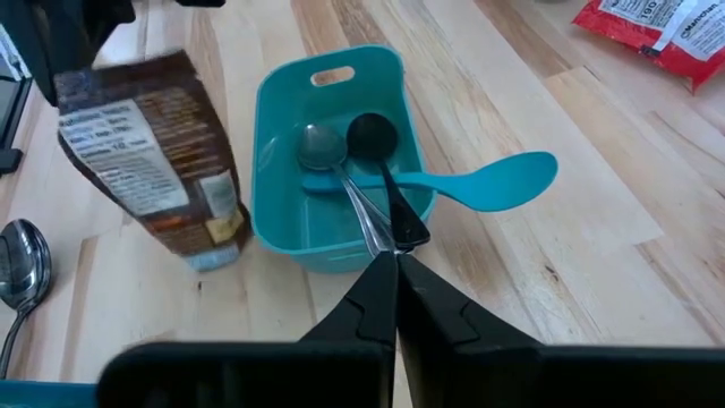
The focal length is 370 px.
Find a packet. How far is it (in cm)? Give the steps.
Position in the image: (142, 135)
Endpoints: (93, 183), (229, 146)
Apparent size = √((229 − 93)² + (183 − 146)²) = 141 px
True size ≈ 7.1 cm
Depth = focal length × true size ÷ apparent size = 370 × 7.1 ÷ 141 = 18.6 cm
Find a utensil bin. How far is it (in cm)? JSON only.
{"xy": [306, 224], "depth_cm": 26.7}
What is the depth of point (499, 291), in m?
0.223
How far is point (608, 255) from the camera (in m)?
0.222
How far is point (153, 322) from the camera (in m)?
0.252
